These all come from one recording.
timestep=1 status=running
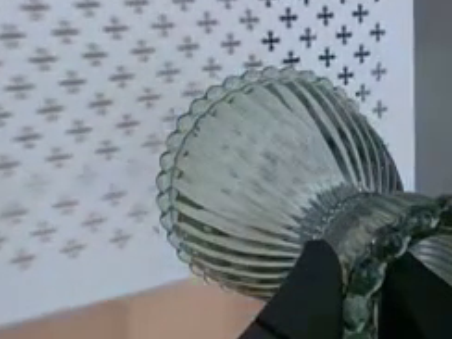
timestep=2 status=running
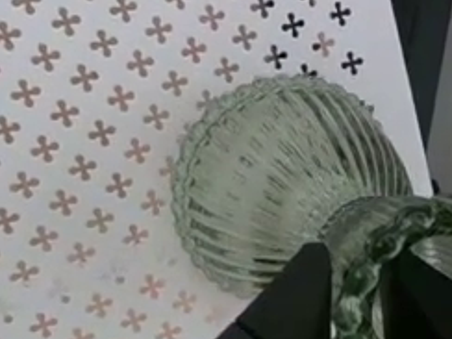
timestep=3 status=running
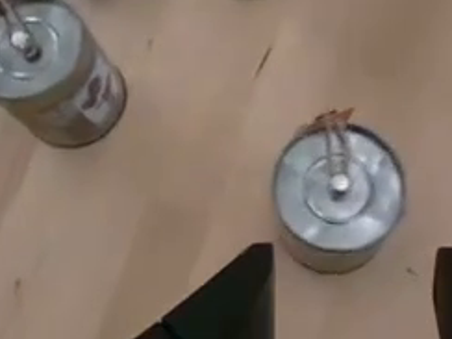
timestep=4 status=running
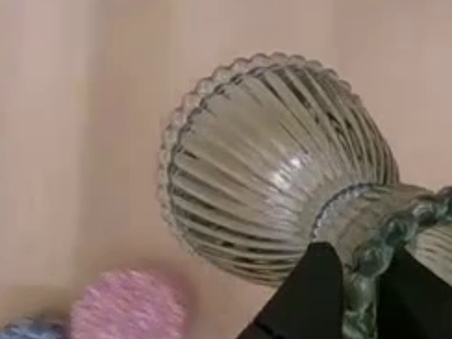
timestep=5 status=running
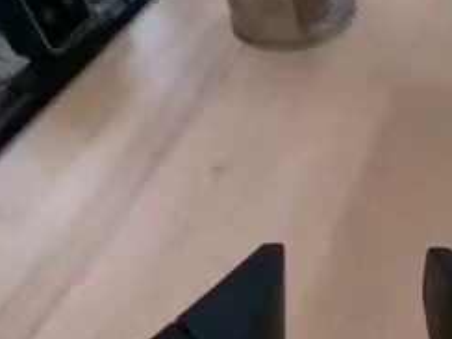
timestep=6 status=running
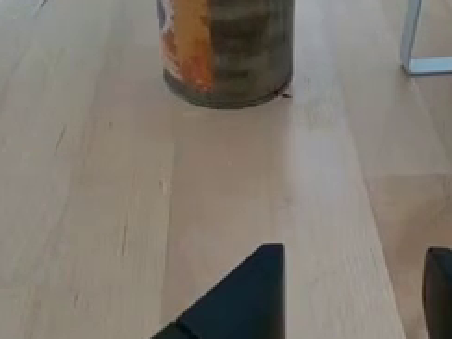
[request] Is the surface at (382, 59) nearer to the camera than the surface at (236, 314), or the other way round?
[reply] the surface at (236, 314)
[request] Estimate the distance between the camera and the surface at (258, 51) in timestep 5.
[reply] 346 mm
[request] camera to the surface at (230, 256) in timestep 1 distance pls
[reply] 153 mm
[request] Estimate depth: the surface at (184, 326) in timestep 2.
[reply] 186 mm
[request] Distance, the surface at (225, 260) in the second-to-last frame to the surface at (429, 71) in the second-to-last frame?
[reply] 147 mm
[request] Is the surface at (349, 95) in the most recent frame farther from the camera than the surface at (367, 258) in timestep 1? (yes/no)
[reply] yes
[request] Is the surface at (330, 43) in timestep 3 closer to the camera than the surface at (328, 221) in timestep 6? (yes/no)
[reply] no
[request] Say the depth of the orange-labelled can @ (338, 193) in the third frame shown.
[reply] 325 mm
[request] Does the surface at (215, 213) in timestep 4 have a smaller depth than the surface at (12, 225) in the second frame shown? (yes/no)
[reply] yes
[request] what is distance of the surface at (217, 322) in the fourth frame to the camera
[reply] 361 mm
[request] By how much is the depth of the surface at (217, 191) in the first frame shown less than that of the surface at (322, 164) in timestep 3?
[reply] 172 mm
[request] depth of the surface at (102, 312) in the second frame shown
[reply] 180 mm
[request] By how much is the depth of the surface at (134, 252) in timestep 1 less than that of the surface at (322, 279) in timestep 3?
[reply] 181 mm
